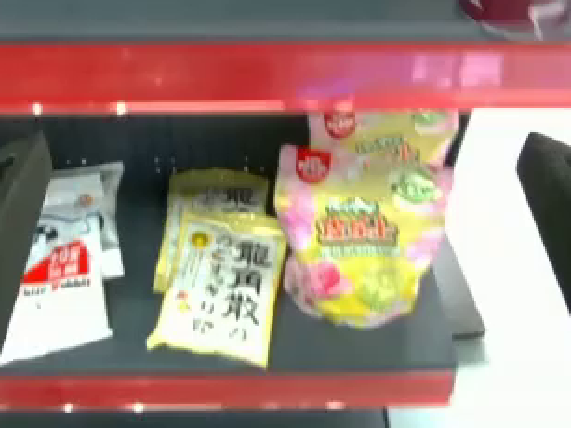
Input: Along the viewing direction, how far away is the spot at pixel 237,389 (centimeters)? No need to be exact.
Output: Approx. 68 centimeters
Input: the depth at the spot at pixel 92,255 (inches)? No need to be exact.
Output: Approx. 28 inches
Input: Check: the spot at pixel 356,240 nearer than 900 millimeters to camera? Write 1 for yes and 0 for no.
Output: 1
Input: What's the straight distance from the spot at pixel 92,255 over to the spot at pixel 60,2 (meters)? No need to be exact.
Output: Approx. 0.40 meters
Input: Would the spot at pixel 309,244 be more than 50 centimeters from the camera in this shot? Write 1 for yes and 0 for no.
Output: 1
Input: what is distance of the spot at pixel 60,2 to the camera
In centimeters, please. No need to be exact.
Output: Approx. 36 centimeters
